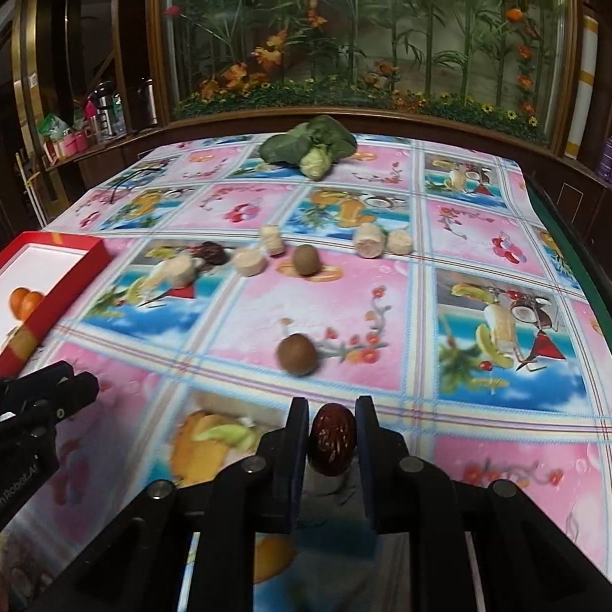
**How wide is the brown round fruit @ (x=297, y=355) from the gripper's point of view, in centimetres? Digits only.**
2.2

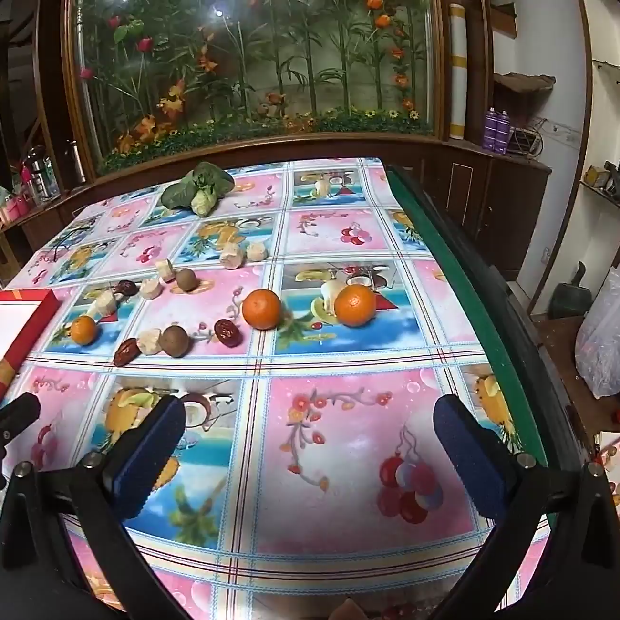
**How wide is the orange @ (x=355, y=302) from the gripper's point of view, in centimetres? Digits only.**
3.4

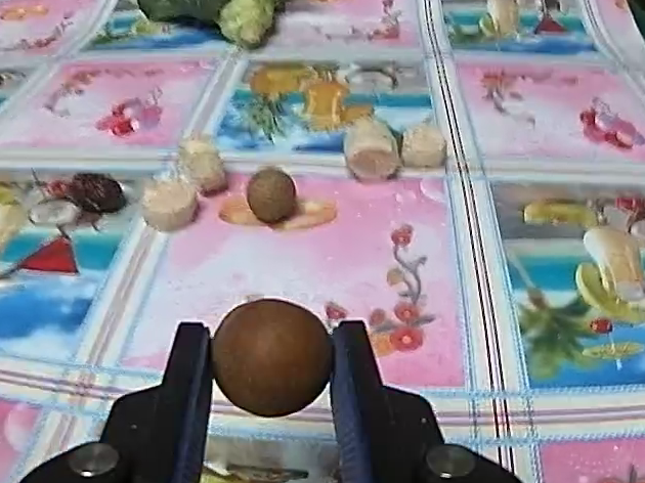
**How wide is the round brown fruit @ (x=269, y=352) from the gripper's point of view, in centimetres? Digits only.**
2.0

